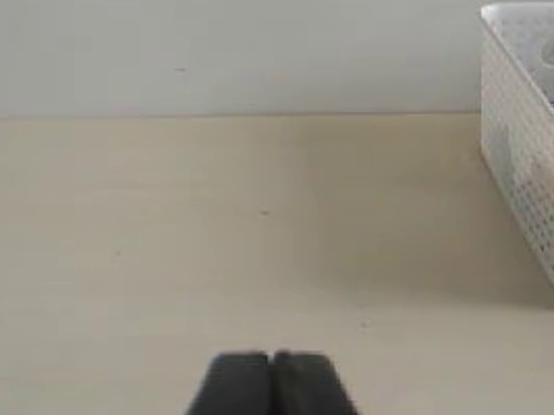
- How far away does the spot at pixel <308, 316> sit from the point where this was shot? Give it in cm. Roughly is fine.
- The camera is 48cm from the spot at pixel <308, 316>.
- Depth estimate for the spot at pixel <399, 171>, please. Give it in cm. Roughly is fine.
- Looks like 61cm.
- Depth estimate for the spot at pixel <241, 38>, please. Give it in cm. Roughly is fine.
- Looks like 65cm.
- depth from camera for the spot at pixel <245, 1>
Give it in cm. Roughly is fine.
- Close to 64cm.
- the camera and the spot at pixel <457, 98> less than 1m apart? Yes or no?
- Yes.
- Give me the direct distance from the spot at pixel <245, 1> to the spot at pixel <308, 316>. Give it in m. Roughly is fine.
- ~0.24m
